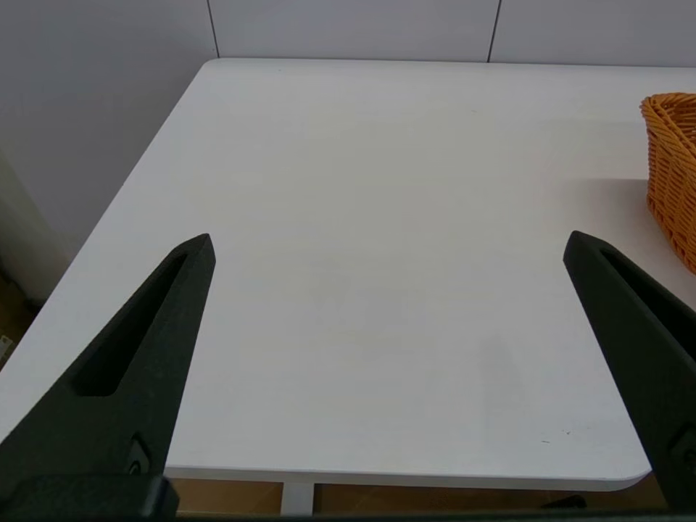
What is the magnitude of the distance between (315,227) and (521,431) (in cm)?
23.5

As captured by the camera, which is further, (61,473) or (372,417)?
(372,417)

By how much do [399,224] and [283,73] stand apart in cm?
33.8

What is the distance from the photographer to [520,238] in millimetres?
411

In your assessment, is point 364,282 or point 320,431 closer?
point 320,431

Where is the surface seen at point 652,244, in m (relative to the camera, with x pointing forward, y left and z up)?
(0.407, -0.273, 0.014)

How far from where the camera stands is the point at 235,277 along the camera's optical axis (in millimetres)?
376

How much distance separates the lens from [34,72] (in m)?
0.682

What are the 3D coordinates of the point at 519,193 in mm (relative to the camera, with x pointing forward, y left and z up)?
(458, -170, 67)

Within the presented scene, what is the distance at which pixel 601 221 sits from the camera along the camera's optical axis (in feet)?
1.410

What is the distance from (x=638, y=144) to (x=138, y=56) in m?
0.665

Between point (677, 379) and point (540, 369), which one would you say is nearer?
point (677, 379)

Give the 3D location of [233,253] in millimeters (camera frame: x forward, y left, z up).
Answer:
(395, 95, 6)

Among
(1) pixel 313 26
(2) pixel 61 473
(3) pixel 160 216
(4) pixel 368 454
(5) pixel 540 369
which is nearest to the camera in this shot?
(2) pixel 61 473

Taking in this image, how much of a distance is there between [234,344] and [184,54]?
0.507 m

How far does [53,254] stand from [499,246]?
899 millimetres

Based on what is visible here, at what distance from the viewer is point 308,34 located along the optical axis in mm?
652

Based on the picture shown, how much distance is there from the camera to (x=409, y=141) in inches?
20.62

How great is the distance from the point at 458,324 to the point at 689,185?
213 mm

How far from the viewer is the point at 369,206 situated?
442 mm

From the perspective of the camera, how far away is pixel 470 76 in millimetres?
649

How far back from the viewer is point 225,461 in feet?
0.892

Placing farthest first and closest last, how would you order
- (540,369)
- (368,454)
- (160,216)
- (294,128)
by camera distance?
(294,128)
(160,216)
(540,369)
(368,454)
